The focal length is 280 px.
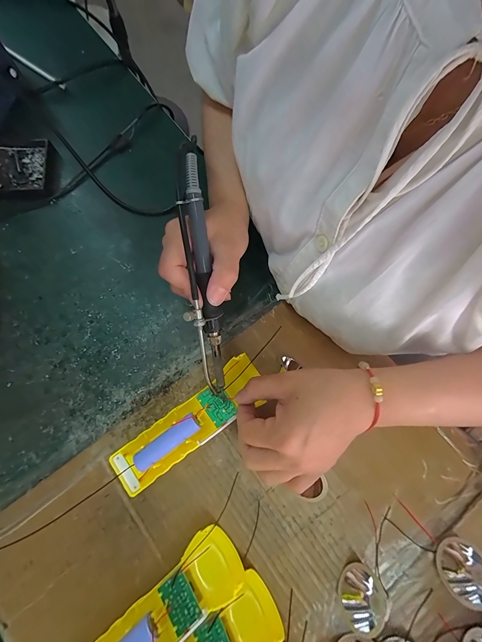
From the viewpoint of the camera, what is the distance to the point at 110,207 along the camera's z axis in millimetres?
332

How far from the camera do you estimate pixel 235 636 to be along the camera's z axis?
0.769ft

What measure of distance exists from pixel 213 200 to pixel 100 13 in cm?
77.3

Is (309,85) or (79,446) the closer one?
(309,85)

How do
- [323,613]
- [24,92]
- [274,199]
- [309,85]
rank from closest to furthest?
[309,85] → [274,199] → [323,613] → [24,92]

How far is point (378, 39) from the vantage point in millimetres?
140

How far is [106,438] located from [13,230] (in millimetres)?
254

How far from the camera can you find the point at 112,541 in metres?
0.253

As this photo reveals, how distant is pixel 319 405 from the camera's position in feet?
0.680

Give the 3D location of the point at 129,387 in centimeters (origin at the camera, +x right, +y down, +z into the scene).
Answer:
(-11.7, 6.9, 29.1)

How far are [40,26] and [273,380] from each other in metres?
0.508

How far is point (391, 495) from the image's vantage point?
0.277 meters

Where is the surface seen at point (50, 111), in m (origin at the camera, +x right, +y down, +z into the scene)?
(-0.242, -0.267, 0.342)

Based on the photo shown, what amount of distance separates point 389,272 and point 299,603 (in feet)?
0.974

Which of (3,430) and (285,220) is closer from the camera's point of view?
(285,220)

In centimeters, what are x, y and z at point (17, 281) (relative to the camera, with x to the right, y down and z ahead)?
(-24.4, -4.3, 29.8)

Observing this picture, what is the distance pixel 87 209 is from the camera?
0.328m

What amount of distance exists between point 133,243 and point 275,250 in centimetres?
17.1

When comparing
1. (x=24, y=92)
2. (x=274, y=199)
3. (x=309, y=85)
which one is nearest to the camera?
(x=309, y=85)

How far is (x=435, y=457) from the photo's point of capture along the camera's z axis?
0.947ft

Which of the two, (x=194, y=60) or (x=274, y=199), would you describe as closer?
(x=274, y=199)

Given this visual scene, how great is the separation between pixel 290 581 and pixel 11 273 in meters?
0.414

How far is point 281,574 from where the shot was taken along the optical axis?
0.849 ft
